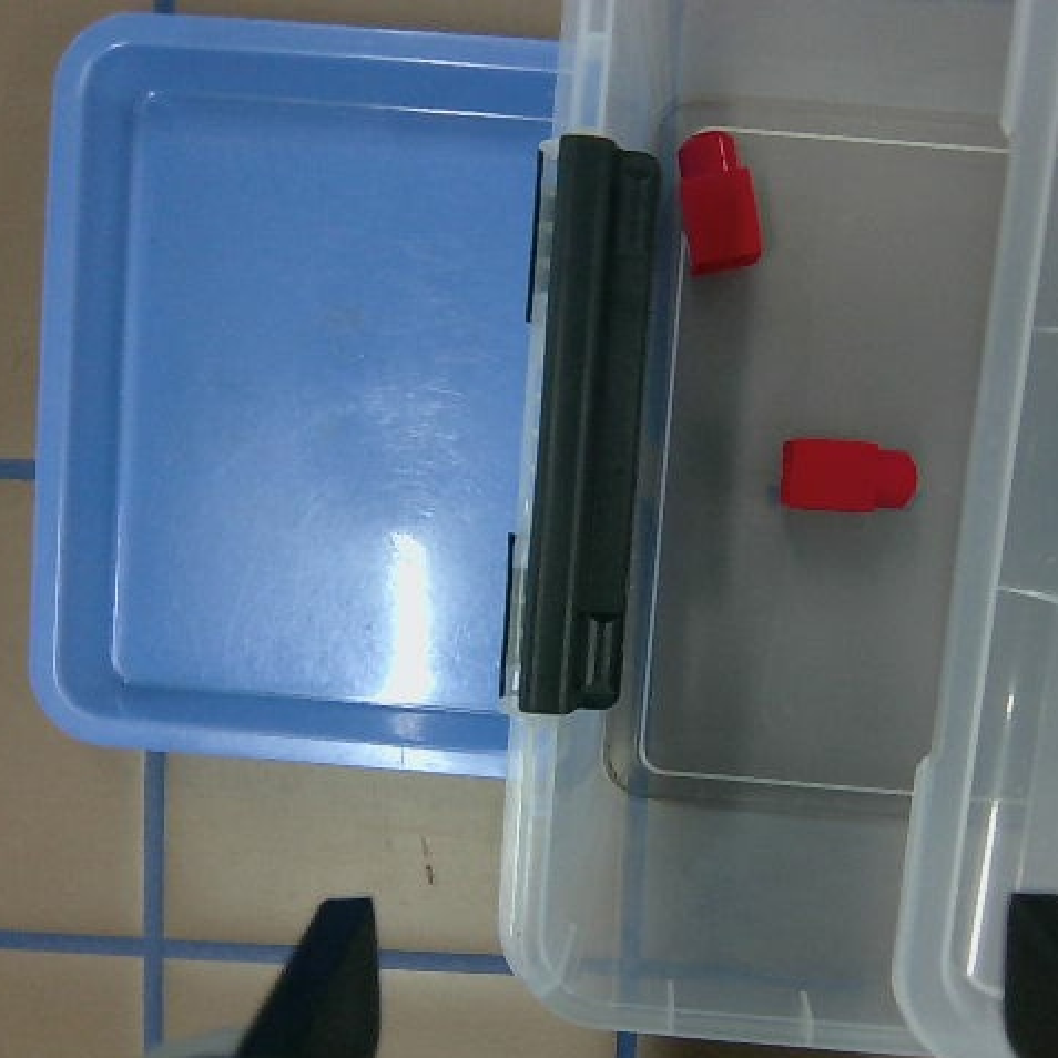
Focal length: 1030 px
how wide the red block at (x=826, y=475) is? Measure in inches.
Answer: 1.2 in
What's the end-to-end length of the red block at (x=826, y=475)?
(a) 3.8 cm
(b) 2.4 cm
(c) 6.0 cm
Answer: (c)
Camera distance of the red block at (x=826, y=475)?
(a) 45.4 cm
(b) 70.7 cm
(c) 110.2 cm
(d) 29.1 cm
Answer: (a)
